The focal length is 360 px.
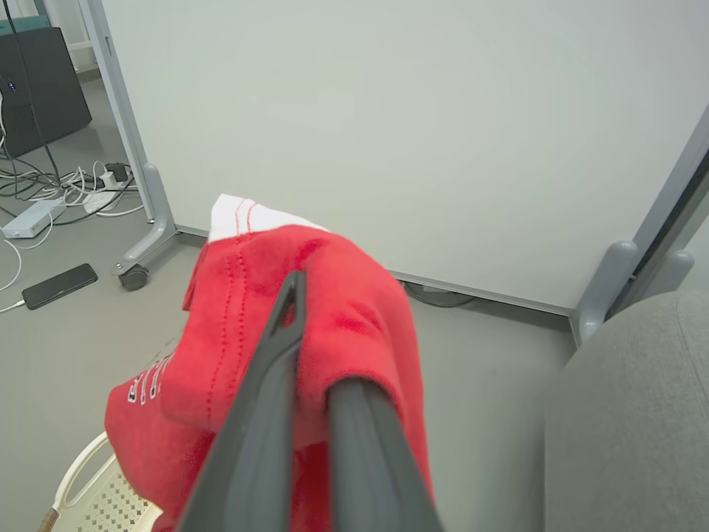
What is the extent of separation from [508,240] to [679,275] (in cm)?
26.8

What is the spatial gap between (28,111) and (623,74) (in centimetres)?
198.2

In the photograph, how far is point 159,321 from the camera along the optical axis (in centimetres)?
73.9

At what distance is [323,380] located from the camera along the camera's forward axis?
0.203 feet

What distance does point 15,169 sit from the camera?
4.198 feet

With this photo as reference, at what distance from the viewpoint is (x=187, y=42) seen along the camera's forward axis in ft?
1.981

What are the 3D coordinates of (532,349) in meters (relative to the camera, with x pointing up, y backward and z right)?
(-0.165, -0.747, 0.347)

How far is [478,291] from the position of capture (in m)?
0.758

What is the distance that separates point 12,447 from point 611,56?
41.30 inches

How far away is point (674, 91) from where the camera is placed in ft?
1.576

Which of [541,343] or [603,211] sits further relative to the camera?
[541,343]

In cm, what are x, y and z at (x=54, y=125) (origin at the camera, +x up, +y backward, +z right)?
(67.0, -152.6, -142.0)

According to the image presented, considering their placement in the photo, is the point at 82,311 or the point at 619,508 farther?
the point at 82,311

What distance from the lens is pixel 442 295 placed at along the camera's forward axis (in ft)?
2.762

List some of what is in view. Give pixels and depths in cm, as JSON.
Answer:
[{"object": "red cloth", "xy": [250, 295], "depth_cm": 9.6}, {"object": "dark phone", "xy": [59, 284], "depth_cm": 79.9}]

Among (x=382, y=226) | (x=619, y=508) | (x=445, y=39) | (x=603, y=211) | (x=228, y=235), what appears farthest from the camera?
(x=382, y=226)

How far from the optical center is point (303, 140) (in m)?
0.660

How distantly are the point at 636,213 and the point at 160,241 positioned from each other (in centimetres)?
95.9
